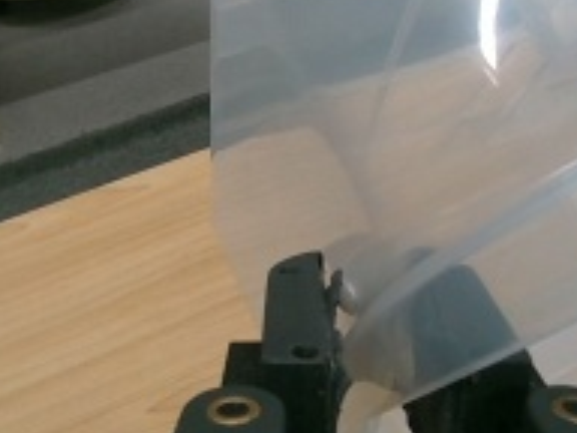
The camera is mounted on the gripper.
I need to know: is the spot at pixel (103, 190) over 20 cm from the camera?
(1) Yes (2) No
1

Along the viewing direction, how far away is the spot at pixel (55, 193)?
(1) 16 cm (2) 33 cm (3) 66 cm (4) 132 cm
4

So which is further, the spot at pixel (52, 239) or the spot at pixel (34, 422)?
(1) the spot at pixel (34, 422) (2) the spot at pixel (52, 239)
2

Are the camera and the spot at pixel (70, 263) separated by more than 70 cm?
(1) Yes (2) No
2

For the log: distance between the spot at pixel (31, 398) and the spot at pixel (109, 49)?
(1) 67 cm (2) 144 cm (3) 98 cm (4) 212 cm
2

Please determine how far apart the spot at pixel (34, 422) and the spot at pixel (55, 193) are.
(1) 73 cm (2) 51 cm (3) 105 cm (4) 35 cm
3

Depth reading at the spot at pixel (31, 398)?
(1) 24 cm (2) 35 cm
2

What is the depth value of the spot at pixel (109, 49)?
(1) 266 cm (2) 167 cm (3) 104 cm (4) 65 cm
2

